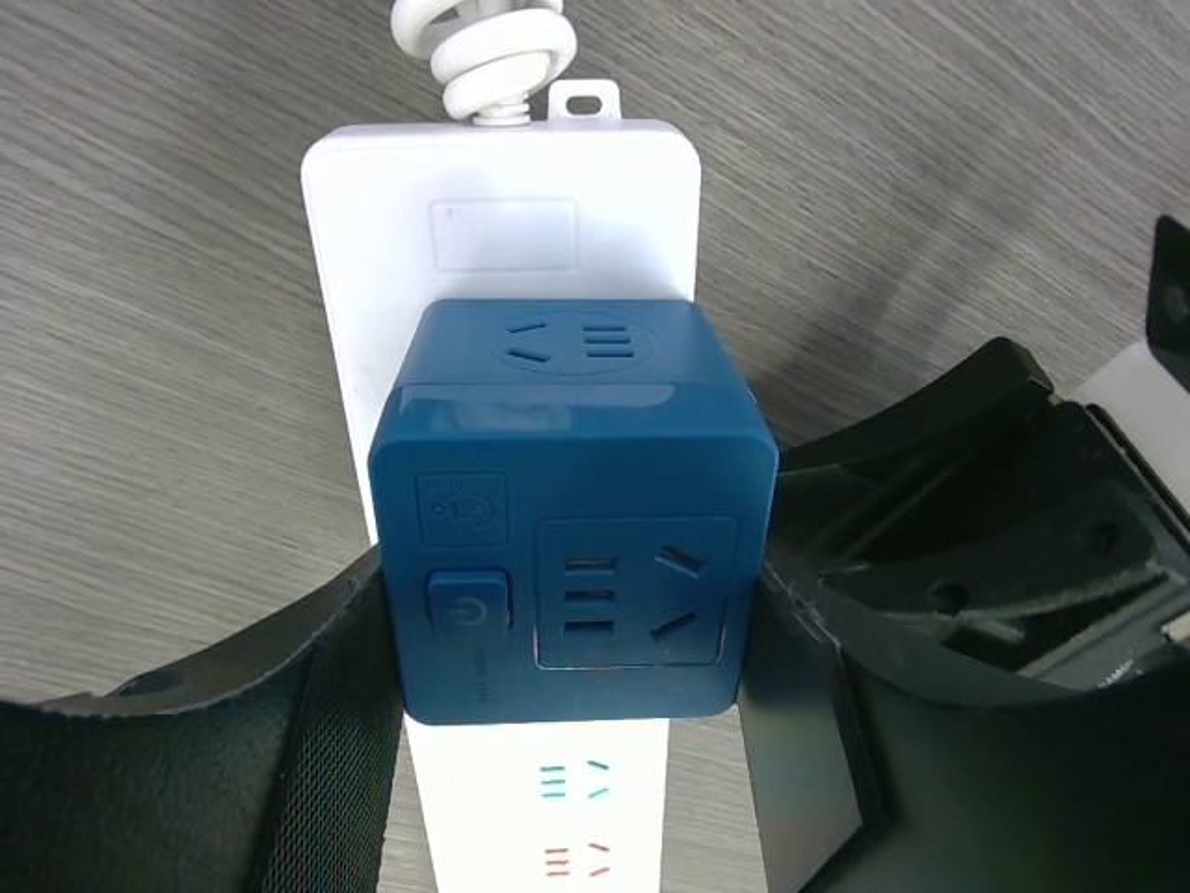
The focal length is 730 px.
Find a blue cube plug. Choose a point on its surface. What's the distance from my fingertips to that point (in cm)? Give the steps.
Where the fingertips would meet: at (580, 540), depth ~ 14.9 cm
Blue cube plug: at (571, 464), depth ~ 10.3 cm
Forward = object depth - fingertip depth = 10.3 - 14.9 = -4.6 cm
Right of the fingertips ~ 0.0 cm
Down from the fingertips ~ -1.6 cm
Distance = sqrt(forward**2 + right**2 + down**2) = sqrt((-4.6)**2 + 0.0**2 + (-1.6)**2) = 4.9 cm
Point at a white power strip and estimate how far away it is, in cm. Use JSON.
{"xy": [568, 205], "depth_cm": 14.3}
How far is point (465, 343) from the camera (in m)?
0.13
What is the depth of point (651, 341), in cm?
13.1
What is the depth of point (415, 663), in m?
0.12
